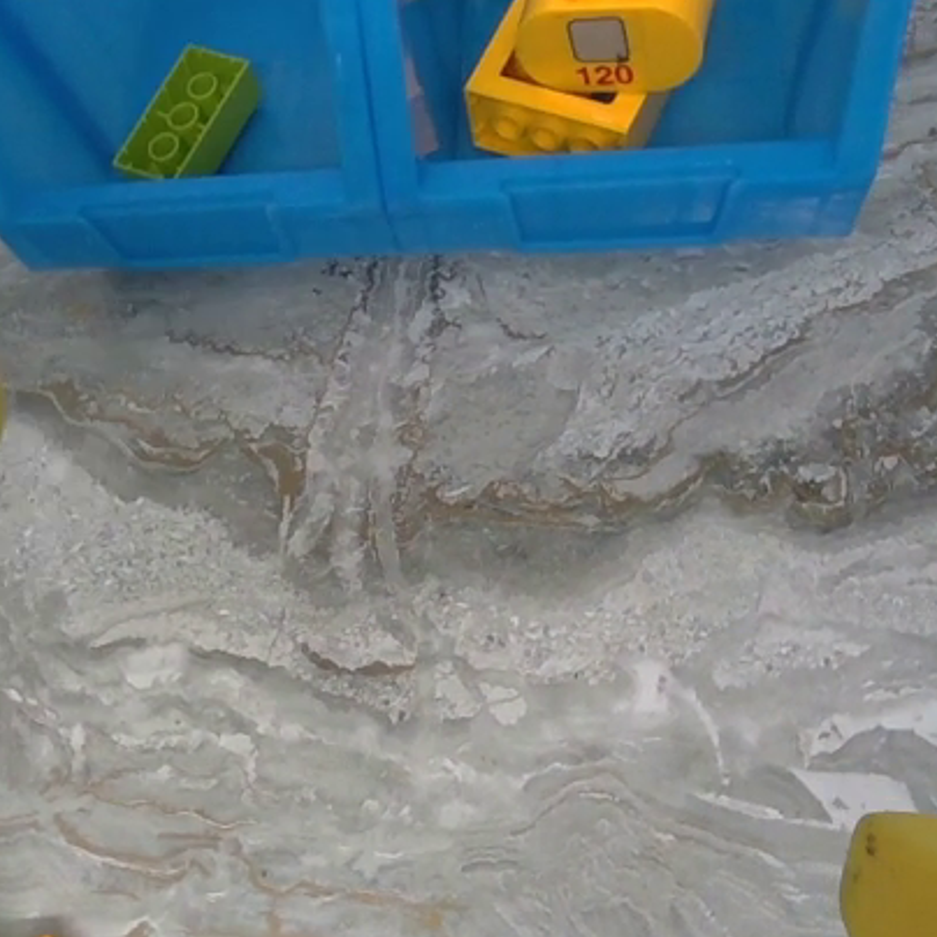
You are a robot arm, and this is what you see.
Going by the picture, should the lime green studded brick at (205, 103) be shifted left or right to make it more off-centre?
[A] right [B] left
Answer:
B
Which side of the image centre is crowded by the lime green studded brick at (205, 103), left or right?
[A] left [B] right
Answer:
A
